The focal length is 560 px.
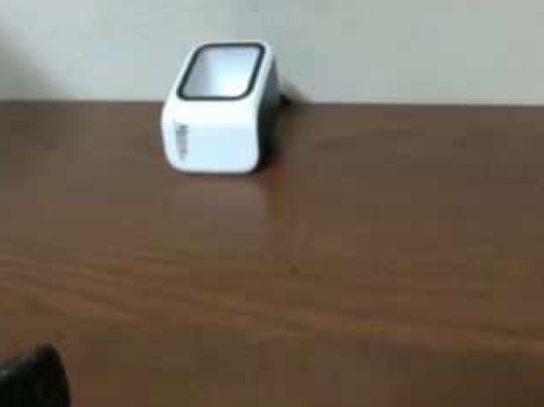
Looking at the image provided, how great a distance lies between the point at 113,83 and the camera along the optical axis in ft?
2.250

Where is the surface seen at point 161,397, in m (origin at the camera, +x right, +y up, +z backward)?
(-0.058, -0.104, -0.314)

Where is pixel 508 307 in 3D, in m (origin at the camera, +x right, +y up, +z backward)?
(0.144, -0.064, -0.328)

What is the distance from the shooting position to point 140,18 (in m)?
0.626

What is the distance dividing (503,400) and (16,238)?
376mm

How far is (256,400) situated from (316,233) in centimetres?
14.8

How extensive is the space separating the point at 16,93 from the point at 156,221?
0.389m

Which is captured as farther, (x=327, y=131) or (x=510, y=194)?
(x=327, y=131)

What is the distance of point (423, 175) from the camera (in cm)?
46.6

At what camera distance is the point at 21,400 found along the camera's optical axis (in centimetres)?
8.7

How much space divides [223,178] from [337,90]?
18.4 centimetres

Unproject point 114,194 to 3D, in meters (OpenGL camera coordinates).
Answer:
(-0.135, 0.009, -0.507)

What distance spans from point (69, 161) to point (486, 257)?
40.5cm

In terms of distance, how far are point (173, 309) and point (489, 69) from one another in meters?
0.389

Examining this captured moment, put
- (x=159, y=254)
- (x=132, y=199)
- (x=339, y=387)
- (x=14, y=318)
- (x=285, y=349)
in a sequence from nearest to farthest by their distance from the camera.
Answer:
1. (x=339, y=387)
2. (x=285, y=349)
3. (x=14, y=318)
4. (x=159, y=254)
5. (x=132, y=199)

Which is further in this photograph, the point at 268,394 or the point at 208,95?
the point at 208,95

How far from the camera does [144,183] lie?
516 mm

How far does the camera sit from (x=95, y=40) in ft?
2.160

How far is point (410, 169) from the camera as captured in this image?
1.566 ft

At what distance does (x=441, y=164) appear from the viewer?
18.75 inches

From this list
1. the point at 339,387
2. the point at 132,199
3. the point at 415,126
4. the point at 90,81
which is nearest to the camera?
the point at 339,387

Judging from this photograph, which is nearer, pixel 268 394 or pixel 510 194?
pixel 268 394

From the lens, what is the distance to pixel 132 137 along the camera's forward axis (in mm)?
602
